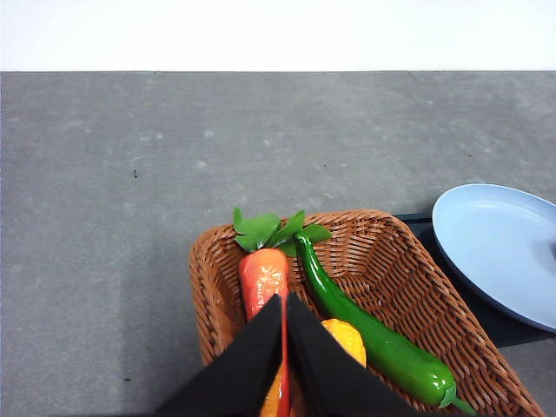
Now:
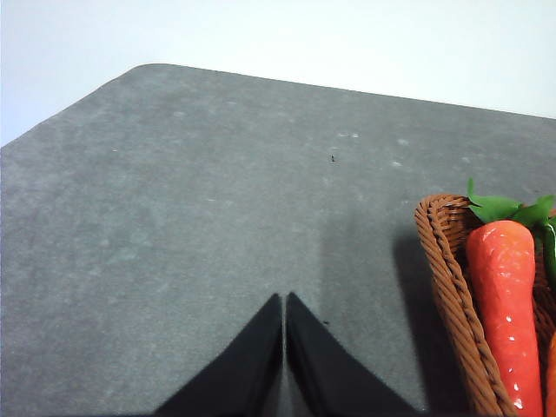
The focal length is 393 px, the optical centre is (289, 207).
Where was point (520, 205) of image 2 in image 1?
[279, 223]
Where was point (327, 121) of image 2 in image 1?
[129, 122]
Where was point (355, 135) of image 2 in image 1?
[160, 136]
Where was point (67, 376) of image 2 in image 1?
out of view
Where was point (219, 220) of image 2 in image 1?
[7, 293]
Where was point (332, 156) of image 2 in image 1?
[134, 171]
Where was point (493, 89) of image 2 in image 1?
[292, 53]
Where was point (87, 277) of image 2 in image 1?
out of view
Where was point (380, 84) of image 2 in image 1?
[183, 62]
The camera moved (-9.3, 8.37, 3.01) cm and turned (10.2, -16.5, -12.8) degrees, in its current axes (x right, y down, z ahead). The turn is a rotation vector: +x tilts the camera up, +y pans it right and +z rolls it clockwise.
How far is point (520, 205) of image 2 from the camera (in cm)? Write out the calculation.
Same point in image 1: (279, 223)
Lens distortion: small
Without the rotation = (279, 223) rotated by (-10.2, 16.5, 12.8) degrees = (383, 306)
Parallax in x = 383 - 520 = -137 px
Pixels from centre = 383 - 289 = 94 px
Depth = (focal length · move right - pixels from centre · move ahead) / parallax = (393 · (-9.3) - 94 · 3.01) / (-137) = (-3654.9 - 282.94) / (-137) = -3937.84 / (-137) = 28.7 cm
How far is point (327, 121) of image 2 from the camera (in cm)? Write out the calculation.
Same point in image 1: (129, 122)
Lens distortion: small
Without the rotation = (129, 122) rotated by (-10.2, 16.5, 12.8) degrees = (265, 178)
Parallax in x = 265 - 327 = -62 px
Pixels from centre = 265 - 289 = -24 px
Depth = (focal length · move right - pixels from centre · move ahead) / parallax = (393 · (-9.3) - (-24) · 3.01) / (-62) = (-3654.9 - (-72.24)) / (-62) = -3582.66 / (-62) = 57.8 cm
